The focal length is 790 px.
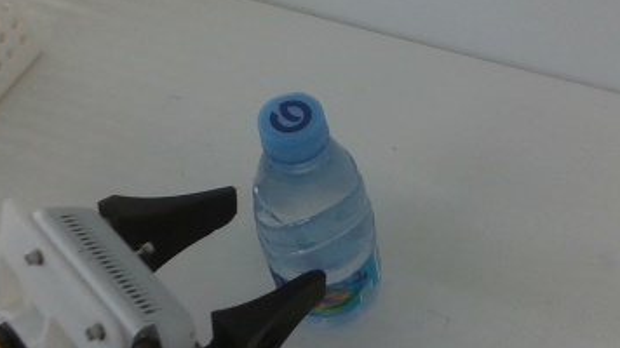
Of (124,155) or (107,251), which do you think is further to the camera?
(124,155)

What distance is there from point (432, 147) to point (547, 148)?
0.257 ft

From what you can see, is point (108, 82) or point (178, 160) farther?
point (108, 82)

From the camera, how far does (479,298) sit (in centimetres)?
47.5

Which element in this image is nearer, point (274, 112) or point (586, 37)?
point (274, 112)

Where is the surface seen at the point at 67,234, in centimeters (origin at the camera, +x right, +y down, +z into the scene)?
(-9.2, 2.3, 30.0)

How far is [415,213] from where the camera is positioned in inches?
20.50

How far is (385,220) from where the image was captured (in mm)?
519

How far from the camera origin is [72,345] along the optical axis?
30.4 centimetres

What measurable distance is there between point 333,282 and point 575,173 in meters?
0.200

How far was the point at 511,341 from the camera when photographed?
1.493ft

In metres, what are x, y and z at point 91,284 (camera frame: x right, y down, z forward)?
(-0.080, 0.040, 0.288)

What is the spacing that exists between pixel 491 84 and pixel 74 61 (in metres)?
0.332

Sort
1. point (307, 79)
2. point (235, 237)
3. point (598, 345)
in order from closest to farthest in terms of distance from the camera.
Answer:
1. point (598, 345)
2. point (235, 237)
3. point (307, 79)

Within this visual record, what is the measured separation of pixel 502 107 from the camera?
569 mm

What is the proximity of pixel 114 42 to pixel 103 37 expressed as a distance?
0.012 metres

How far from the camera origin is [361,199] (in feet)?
1.350

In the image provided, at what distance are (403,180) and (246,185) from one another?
109 mm

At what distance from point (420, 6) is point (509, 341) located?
0.870 feet

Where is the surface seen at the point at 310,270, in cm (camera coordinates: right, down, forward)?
(0.0, 5.0, 40.1)

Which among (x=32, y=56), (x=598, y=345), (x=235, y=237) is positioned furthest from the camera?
(x=32, y=56)

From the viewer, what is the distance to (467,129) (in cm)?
56.0

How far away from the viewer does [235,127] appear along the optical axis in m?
0.586
